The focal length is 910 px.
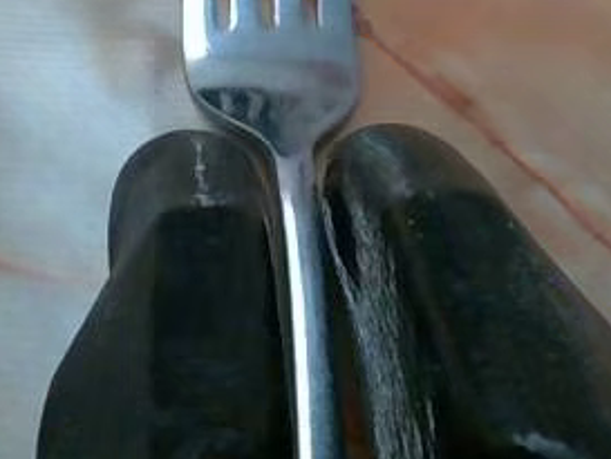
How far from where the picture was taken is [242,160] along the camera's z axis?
107mm

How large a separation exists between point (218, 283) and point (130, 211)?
0.031m

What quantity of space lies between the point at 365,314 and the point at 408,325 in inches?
0.60

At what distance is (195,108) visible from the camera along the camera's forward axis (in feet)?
0.406

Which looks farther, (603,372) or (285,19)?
(285,19)

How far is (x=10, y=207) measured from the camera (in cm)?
10.8

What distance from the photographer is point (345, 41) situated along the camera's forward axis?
0.430 feet

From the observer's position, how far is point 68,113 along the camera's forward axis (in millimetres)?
115

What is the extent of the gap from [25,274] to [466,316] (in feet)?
0.186

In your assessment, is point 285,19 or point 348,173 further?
point 285,19

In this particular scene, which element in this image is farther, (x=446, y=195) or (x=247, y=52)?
(x=247, y=52)

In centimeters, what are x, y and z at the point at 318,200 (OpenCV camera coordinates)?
(0.1, -0.4, 11.7)

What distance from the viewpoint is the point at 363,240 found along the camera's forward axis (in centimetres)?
9.0

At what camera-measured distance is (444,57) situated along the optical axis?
0.131 m

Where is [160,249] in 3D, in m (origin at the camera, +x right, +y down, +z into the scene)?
(-0.013, 0.002, 0.082)

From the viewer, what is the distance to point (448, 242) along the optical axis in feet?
0.251
